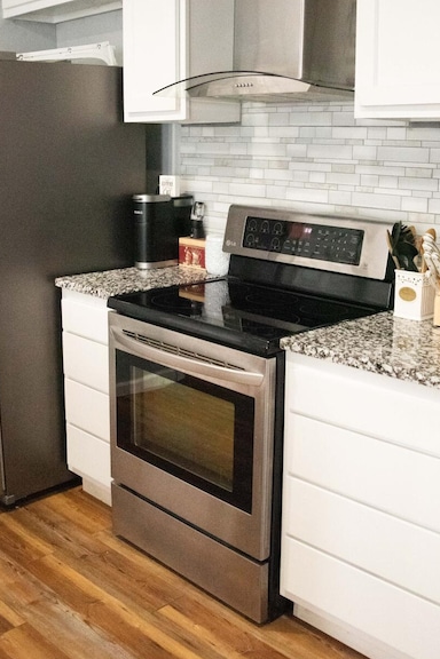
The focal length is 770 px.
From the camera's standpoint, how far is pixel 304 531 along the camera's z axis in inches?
87.0

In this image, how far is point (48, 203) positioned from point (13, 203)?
0.15 meters

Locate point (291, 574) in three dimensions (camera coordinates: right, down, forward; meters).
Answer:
(0.21, 0.71, 2.28)

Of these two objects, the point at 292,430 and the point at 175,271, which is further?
the point at 175,271

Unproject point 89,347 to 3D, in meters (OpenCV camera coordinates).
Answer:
(-0.48, 0.06, 2.88)

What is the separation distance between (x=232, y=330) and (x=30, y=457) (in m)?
1.29

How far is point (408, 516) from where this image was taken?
1938 millimetres

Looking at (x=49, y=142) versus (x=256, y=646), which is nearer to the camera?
(x=256, y=646)

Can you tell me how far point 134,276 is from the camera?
3.03 meters

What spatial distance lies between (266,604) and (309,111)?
1679 millimetres

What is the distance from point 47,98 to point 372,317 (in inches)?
57.6

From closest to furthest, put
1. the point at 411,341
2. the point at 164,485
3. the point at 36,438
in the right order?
the point at 411,341 → the point at 164,485 → the point at 36,438

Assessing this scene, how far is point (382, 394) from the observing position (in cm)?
193

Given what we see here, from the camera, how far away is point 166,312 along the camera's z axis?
2.41m

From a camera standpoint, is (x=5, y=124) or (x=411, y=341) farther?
(x=5, y=124)

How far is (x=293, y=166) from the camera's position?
9.36 feet

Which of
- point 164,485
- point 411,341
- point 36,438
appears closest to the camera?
point 411,341

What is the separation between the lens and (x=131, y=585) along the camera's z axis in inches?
101

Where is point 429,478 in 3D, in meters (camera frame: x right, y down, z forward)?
(0.50, 0.36, 1.88)

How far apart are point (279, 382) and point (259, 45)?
43.4 inches

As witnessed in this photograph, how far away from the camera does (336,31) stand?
2360 mm

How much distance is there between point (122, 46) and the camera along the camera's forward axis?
11.1ft

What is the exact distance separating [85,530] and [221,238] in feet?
4.00
